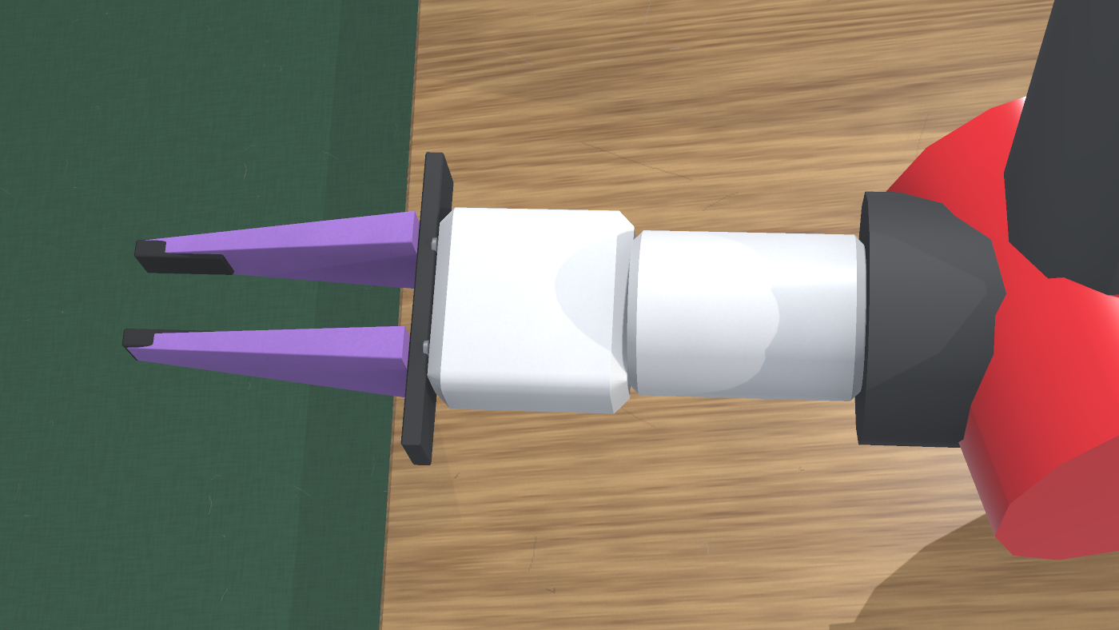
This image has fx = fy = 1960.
Operator: What's the depth of the surface at (1106, 560) in this frame in inches? Number only.
Robot: 28.5
Operator: How far is the surface at (569, 46) from where the picture was taken in inches? Number only.
Robot: 34.7
Operator: Ranking the surface at (255, 198) and the surface at (1070, 416) by distance from the camera, which comes out farther?
Robot: surface at (255, 198)
Operator: In terms of depth, which comes first from the camera: the surface at (893, 244) or the surface at (85, 510)?
Robot: surface at (893, 244)
Operator: Can you estimate how far the surface at (255, 198) is from the surface at (963, 297) in inches? Number only.
Robot: 51.7
Operator: distance from camera to the surface at (963, 297) in inches? Number only.
Robot: 22.3
